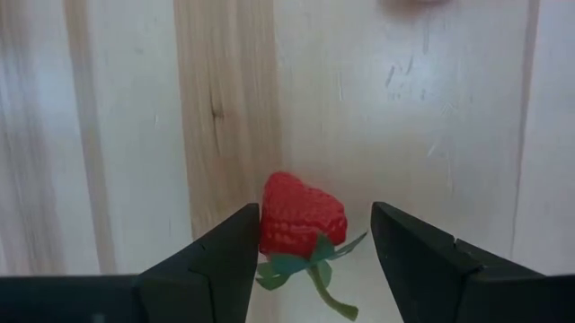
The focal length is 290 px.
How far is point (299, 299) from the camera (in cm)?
12.8
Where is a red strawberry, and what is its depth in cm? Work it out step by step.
Location: (302, 211)
Opposite edges: (300, 256), (308, 185)
Span in pixels = sqrt((308 - 300)^2 + (256 - 185)^2) = 71 px
True span: about 2.6 cm
Depth = focal length * true span / span in pixels = 290 * 2.6 / 71 = 10.6 cm
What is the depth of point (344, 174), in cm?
11.8
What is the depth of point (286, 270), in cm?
10.5
